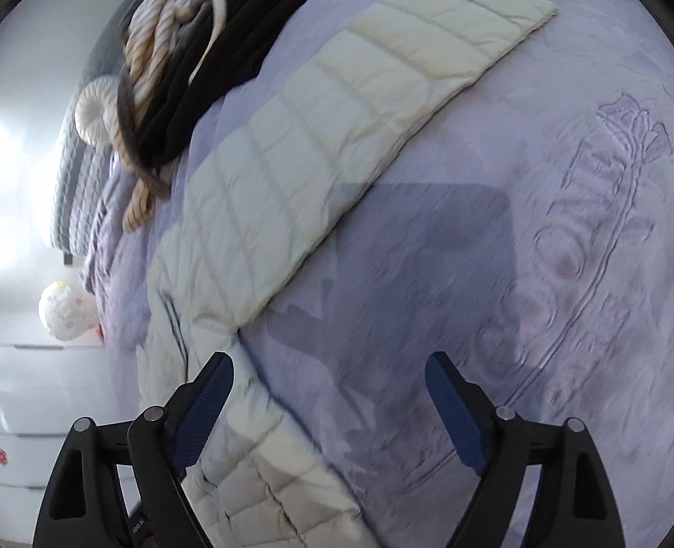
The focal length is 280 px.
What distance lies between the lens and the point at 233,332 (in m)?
0.219

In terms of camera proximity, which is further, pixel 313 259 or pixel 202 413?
pixel 313 259

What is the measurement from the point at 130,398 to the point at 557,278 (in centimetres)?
87.7

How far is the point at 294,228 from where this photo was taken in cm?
17.4

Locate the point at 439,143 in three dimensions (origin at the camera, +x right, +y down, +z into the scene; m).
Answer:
(0.060, -0.076, 0.142)

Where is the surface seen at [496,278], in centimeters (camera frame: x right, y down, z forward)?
(7.8, 0.2, 12.1)

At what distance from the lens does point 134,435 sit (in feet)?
0.166

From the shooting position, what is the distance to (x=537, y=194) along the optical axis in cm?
10.9

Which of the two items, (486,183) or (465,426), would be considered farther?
(486,183)

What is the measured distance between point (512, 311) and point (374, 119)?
0.130 meters

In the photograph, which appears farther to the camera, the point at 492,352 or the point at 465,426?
the point at 492,352

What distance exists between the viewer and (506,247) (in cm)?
11.9

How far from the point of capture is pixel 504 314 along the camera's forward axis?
11.7cm

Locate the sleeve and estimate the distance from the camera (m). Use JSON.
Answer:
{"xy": [336, 122], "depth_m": 0.157}

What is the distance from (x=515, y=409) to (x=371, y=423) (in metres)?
0.085

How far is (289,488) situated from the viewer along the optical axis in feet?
0.555

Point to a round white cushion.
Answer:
(95, 108)

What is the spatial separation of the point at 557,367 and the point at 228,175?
0.884 ft

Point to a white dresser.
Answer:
(27,404)

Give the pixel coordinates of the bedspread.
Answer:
[563, 199]

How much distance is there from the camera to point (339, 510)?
0.142 meters
